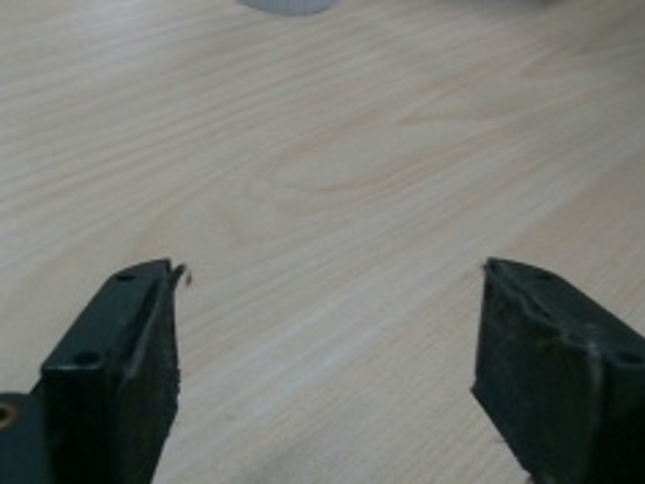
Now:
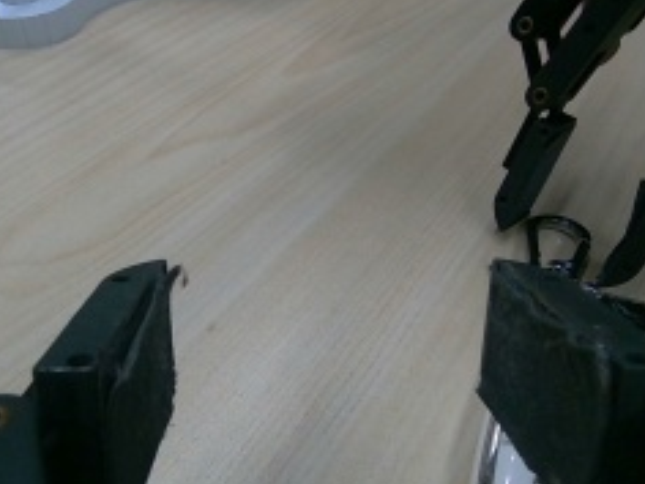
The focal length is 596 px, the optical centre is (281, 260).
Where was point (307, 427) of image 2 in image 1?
hidden
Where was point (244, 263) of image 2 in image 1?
[495, 228]
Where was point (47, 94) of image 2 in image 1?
[305, 55]
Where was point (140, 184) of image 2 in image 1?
[394, 143]
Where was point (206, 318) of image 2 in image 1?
[463, 266]
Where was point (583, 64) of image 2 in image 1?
moved
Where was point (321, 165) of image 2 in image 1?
[562, 159]
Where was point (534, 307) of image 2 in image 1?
on the gripper
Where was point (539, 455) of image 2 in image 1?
on the gripper
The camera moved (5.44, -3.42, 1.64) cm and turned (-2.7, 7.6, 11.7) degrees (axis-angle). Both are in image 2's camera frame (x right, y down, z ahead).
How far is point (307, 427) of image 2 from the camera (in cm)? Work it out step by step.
Match in image 1: hidden, so can't triangulate
Depth by eye ≈ 16.0 cm
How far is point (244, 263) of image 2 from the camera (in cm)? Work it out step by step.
Match in image 1: (495, 228)
Lens distortion: small
Corrected for the turn = (495, 228) rotated by (2.7, -7.6, -11.7) degrees = (397, 168)
Shift in x = 397 - 244 = 153 px
Pixels from centre = 397 - 281 = 116 px
Depth = (focal length * move right - pixels from centre * move ahead) / shift = (596 * 5.44 - 116 * 1.64) / 153 = (3242.24 - 190.24) / 153 = 3052 / 153 = 19.9 cm
